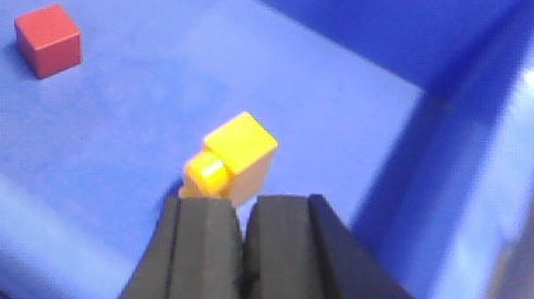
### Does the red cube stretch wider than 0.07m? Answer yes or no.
No.

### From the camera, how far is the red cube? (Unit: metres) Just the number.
0.449

